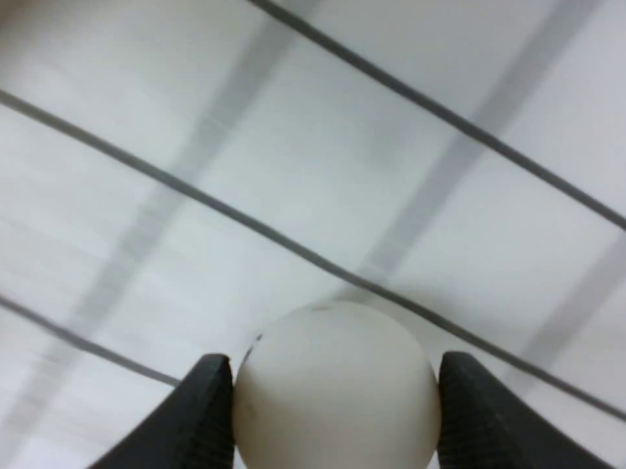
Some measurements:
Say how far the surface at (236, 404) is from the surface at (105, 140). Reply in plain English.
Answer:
Around 5.8 cm.
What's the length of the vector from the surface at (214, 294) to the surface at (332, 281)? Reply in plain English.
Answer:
They're about 2.6 cm apart.
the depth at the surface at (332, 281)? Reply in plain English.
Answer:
Estimated at 12.9 cm.
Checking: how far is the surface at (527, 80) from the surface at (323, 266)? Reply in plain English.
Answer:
Straight line: 5.7 cm.
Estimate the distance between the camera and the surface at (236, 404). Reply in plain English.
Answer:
Looks like 11.2 cm.
